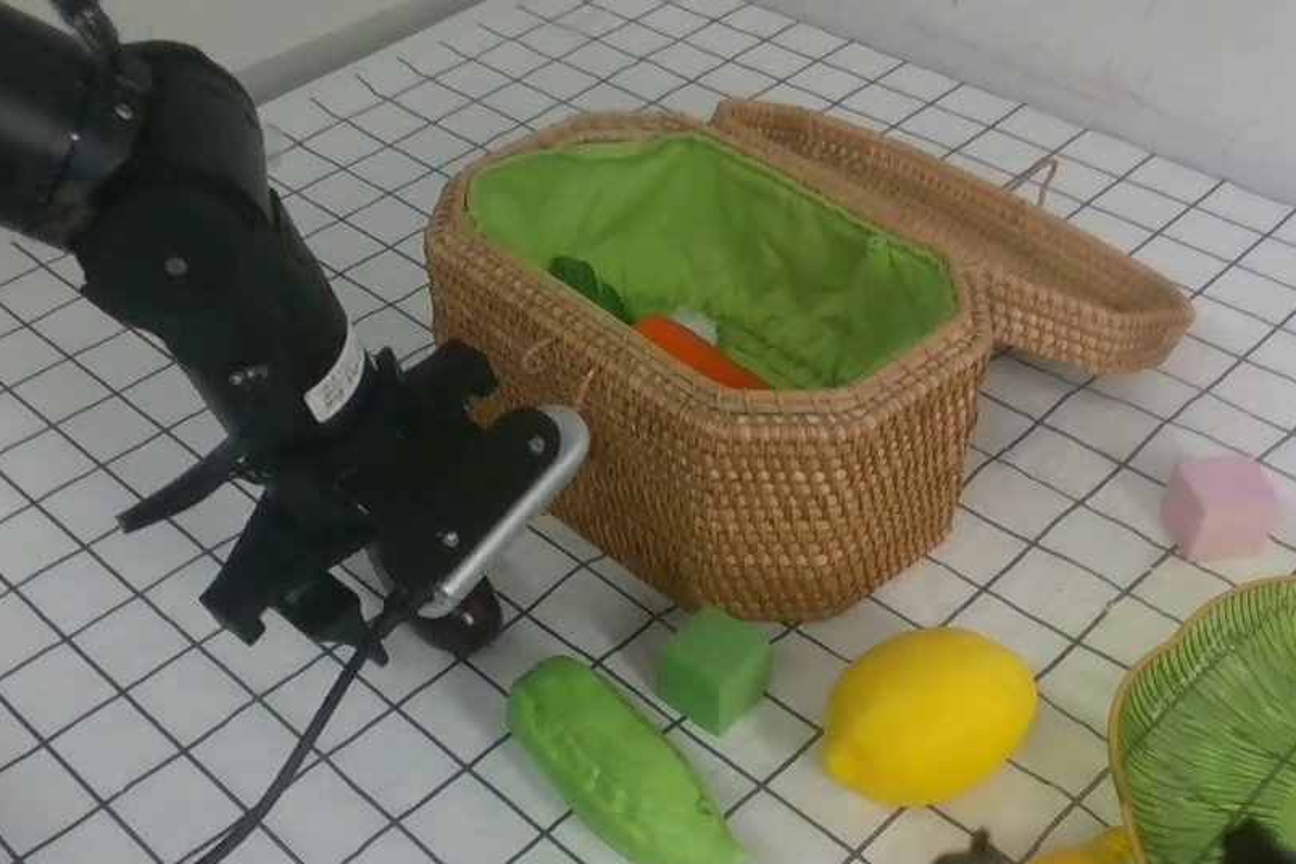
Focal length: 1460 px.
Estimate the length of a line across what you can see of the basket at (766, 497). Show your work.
True size ≈ 26.0 cm
Edges: (619, 115), (953, 510)
Size in pixels = √((953 - 619)² + (510 - 115)²) = 517 px
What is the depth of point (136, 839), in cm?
61.6
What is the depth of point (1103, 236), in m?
0.873
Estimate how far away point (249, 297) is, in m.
0.454
